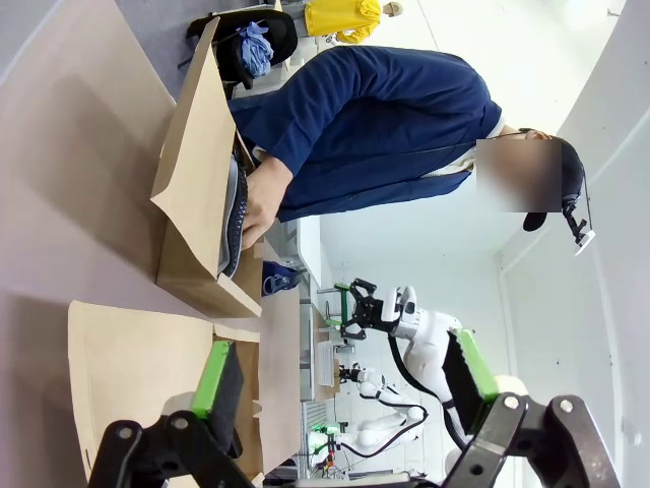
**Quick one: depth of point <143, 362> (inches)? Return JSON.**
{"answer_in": 10.7}

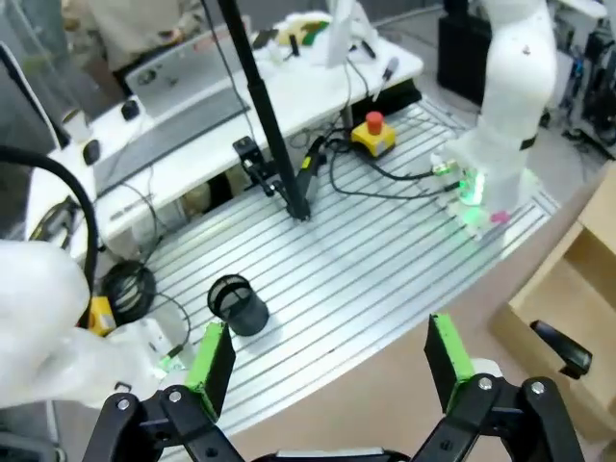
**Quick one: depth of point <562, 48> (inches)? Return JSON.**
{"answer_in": 58.9}

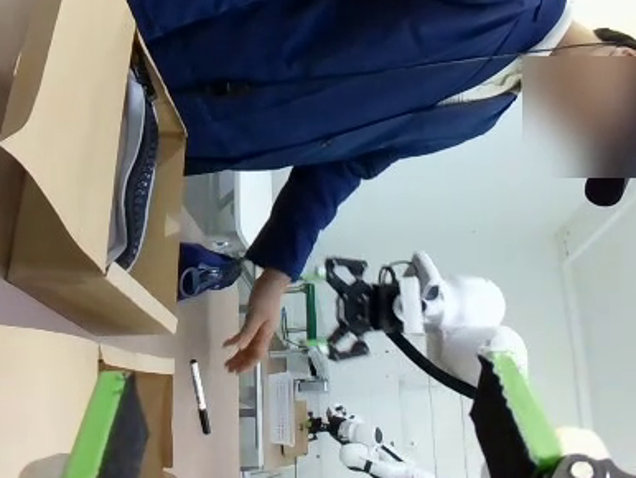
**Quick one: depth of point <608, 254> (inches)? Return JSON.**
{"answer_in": 140.4}

